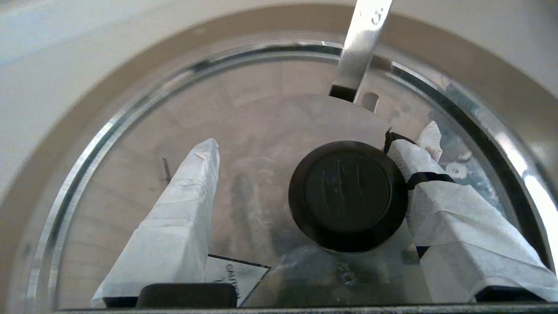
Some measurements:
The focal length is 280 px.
Query: How much distance separates the camera from the surface at 484,24?
Result: 7.0 inches.
Query: distance from the surface at 6,38 to the surface at 484,24?
Result: 12.4 inches.
Query: Distance, the surface at 119,20 to the surface at 461,265?
Result: 9.6 inches.
Query: The surface at 382,94 and the surface at 119,20: which one is nearer to the camera?
Result: The surface at 382,94.
Query: Please identify which of the surface at 461,265 and the surface at 6,38 is nearest the camera.
Result: The surface at 461,265.
